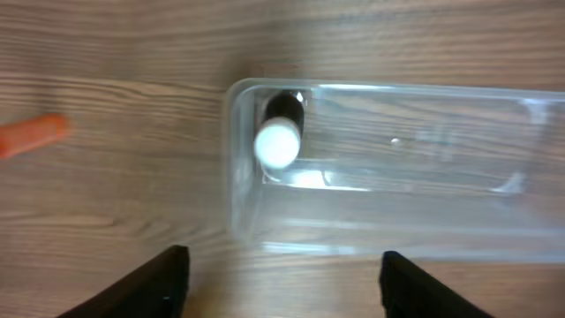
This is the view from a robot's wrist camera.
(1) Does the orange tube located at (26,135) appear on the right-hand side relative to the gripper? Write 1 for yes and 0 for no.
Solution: 0
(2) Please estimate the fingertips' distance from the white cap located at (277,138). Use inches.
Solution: Distance from the fingertips to the white cap located at (277,138): 3.9 inches.
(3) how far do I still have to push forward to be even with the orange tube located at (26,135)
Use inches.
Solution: Along the gripper's pointing direction, the orange tube located at (26,135) lies ahead of the fingertips by 6.5 inches.
